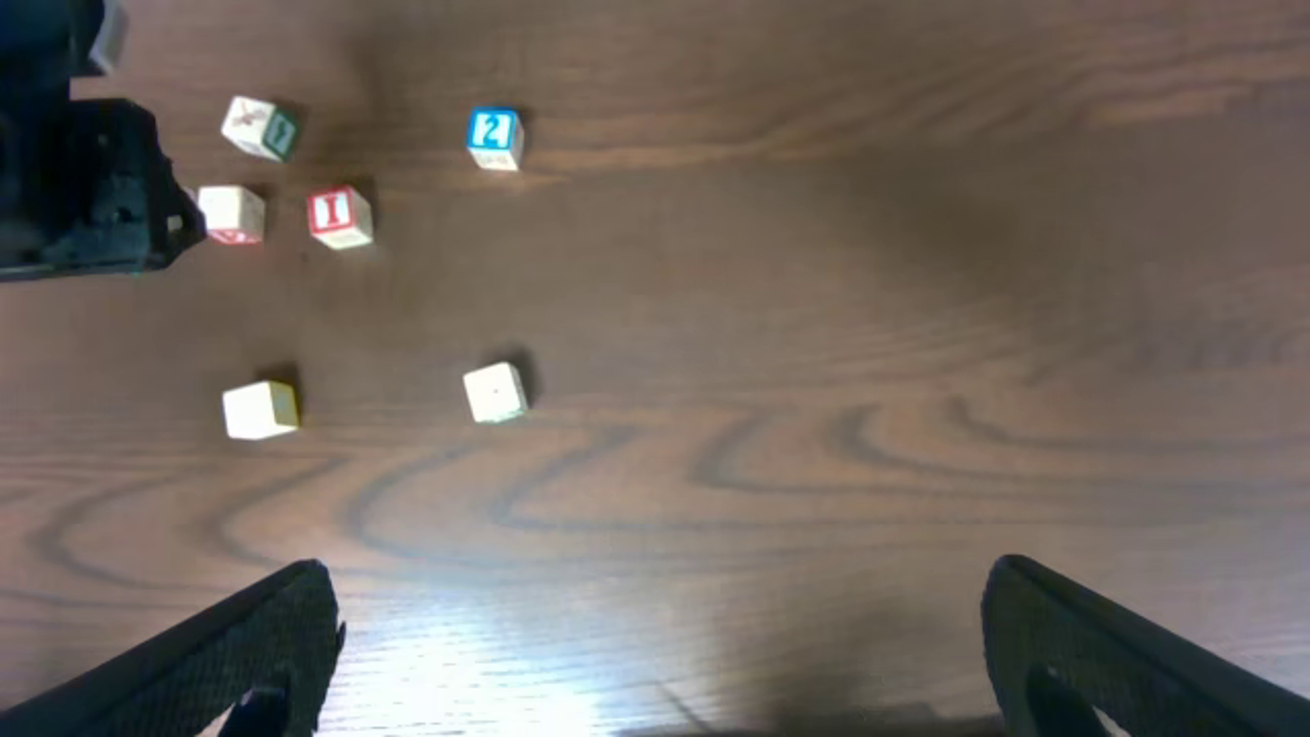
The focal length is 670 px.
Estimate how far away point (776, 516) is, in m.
0.430
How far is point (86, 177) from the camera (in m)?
0.268
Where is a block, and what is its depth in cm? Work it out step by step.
Pixel: (260, 416)
Opposite edges: (253, 384), (267, 437)
Apparent size = √((267 − 253)² + (437 − 384)²) = 55 px
Actual size ≈ 3.6 cm
Depth = focal length × actual size / apparent size = 670 × 3.6 / 55 = 43.9 cm
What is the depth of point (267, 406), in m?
0.423
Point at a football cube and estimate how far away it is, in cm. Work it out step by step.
Pixel: (230, 205)
Opposite edges: (230, 187), (230, 244)
Apparent size = 244 − 187 = 57 px
Actual size ≈ 3.9 cm
Depth = focal length × actual size / apparent size = 670 × 3.9 / 57 = 45.8 cm
